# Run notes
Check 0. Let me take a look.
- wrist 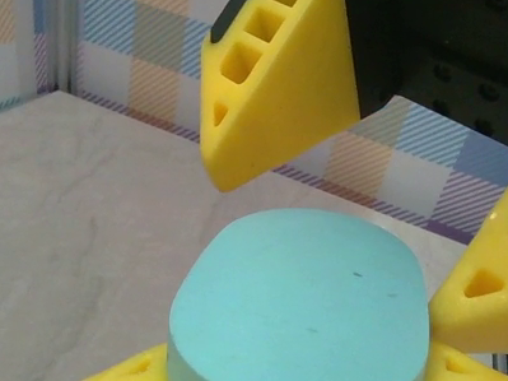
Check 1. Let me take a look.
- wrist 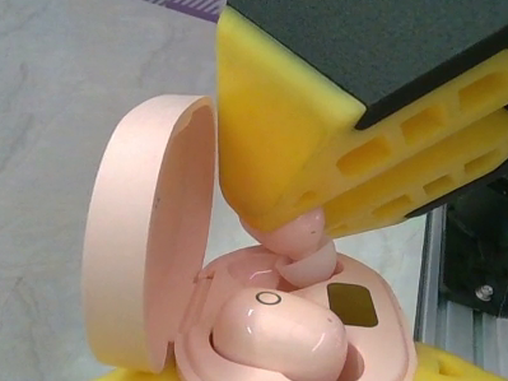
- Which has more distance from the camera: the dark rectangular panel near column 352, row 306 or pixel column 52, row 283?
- pixel column 52, row 283
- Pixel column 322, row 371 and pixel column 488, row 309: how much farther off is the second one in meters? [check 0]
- 0.021m
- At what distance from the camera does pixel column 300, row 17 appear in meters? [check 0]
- 0.122m
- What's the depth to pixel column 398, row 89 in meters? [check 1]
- 0.070m
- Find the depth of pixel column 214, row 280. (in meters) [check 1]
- 0.095m
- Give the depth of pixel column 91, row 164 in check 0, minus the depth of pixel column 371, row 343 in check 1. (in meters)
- 0.590m
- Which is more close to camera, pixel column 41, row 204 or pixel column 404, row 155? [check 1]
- pixel column 404, row 155
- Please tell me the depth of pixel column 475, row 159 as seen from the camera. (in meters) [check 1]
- 0.115m
